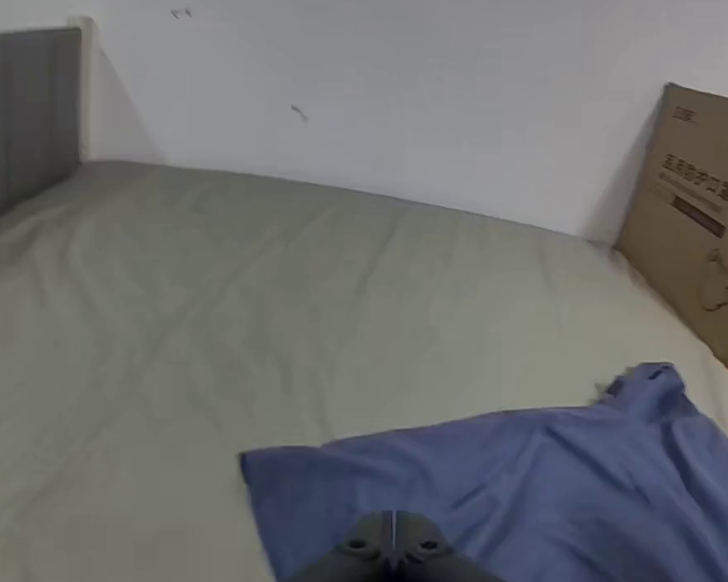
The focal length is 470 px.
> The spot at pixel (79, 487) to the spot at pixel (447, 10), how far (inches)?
~45.0 in.
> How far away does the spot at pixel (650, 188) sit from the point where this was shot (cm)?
~108.3 cm.
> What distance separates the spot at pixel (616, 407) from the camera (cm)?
~52.5 cm.
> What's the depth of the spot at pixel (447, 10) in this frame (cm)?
~98.0 cm.
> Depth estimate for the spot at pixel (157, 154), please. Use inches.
~45.7 in.
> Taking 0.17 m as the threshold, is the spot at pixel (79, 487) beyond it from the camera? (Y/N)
Y.
